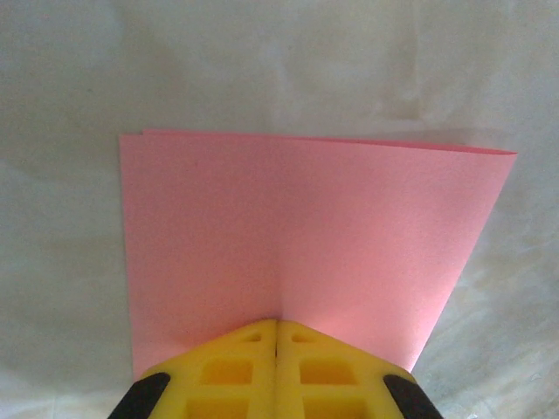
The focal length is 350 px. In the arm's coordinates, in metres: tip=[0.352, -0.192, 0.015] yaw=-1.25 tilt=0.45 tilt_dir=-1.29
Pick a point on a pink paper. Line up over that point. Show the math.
Pink paper: at (342, 236)
Where the gripper would land: (275, 335)
Offset right in the picture: about 0.018 m
Offset up in the picture: about 0.028 m
Picture right, in the arm's axes = (cos(yaw), sin(yaw)) = (cos(-1.25), sin(-1.25)) = (0.315, -0.949)
Picture up, in the arm's axes = (-sin(yaw), cos(yaw)) = (0.949, 0.315)
Move = offset right * picture right + offset up * picture up = 0.018 * (0.315, -0.949) + 0.028 * (0.949, 0.315) = (0.032, -0.008) m
Target = tip + move = (0.352, -0.192) + (0.032, -0.008) = (0.384, -0.200) m
Length of the move = sqrt(0.032^2 + (-0.008)^2) = 0.033 m
Lined up before the move (within 0.02 m)? 0.033 >= 0.02, so no
